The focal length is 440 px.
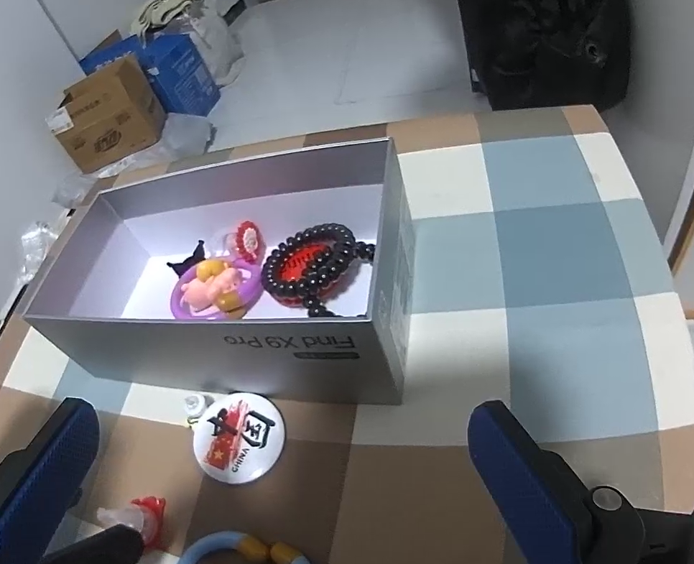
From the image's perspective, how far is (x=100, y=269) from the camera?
234 millimetres

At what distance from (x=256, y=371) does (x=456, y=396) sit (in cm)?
8.0

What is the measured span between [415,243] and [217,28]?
58.95 inches

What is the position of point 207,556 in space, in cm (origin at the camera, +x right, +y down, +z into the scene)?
(-5.3, 11.2, 14.8)

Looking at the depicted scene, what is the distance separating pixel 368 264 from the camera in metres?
0.22

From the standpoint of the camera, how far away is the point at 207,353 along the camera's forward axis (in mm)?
164

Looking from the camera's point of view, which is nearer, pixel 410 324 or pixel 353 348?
pixel 353 348

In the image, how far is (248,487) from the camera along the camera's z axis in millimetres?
166

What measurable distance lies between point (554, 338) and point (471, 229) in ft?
0.24

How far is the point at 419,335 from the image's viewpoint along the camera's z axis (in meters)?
0.19

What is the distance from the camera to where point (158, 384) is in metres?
0.21

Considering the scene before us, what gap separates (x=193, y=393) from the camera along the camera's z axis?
20.3 cm

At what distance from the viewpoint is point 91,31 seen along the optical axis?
3.602ft

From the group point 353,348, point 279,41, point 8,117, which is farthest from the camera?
point 279,41

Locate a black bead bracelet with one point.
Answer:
(317,264)

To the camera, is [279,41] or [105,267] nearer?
[105,267]

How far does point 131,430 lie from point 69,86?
1280 millimetres

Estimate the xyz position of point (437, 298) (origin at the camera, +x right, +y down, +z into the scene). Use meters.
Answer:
(0.042, 0.008, 0.202)

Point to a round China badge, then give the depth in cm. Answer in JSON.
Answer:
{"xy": [237, 439], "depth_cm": 17.6}

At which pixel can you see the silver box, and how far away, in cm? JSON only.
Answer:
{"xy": [216, 342], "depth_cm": 15.5}
